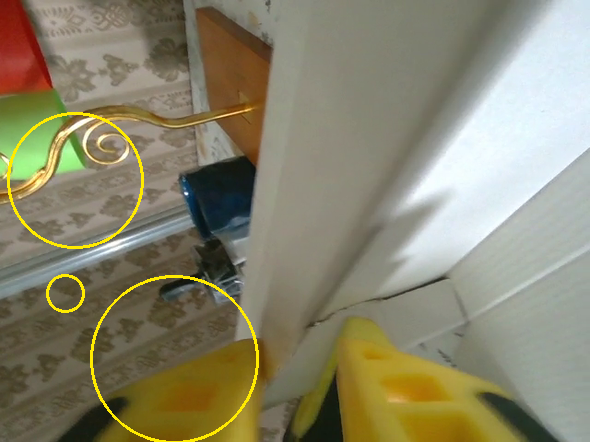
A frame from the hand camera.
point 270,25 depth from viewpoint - 28.4 centimeters
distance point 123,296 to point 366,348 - 71.3 centimeters
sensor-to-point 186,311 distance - 69.6 centimeters
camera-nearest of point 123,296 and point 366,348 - point 366,348
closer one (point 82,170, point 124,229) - point 82,170
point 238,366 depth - 7.6 centimeters
